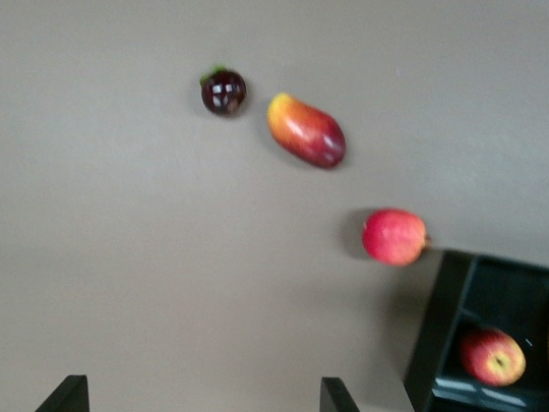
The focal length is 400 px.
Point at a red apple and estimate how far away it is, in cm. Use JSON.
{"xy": [393, 238], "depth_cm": 49.8}
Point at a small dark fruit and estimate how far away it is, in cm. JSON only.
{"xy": [224, 85], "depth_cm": 51.3}
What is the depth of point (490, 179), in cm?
53.7
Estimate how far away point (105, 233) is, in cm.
61.9
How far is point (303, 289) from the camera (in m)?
0.595
